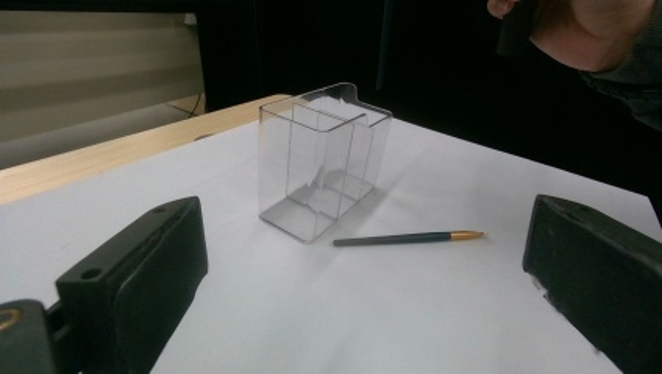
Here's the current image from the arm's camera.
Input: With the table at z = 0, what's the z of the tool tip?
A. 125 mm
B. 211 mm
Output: A
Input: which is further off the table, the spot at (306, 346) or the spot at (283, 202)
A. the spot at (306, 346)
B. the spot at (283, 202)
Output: B
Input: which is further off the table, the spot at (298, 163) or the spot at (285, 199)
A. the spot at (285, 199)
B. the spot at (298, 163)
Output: B
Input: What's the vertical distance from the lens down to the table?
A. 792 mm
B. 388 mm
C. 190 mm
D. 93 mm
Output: C
